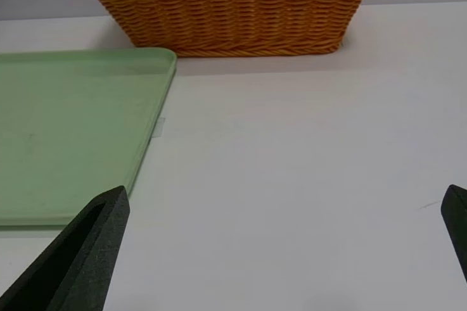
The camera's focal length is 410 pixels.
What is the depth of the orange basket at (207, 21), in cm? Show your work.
Actual span: about 23.7 cm
Opposite edges: (116, 21), (348, 21)
Span in the image = 348 - 116 = 232 px
Distance from the camera = focal length * actual span / span in the image = 410 * 23.7 / 232 = 41.9 cm
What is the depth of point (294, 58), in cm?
44.1
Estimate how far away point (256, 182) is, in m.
0.29
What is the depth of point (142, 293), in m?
0.23
